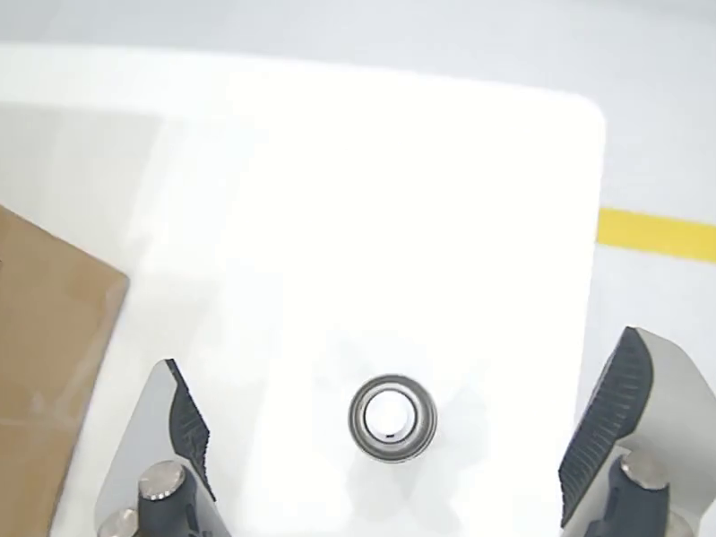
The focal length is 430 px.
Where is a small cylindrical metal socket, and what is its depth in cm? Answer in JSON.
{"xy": [393, 416], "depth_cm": 19.7}
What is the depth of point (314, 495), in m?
0.291
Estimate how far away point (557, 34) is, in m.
1.061
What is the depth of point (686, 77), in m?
1.014
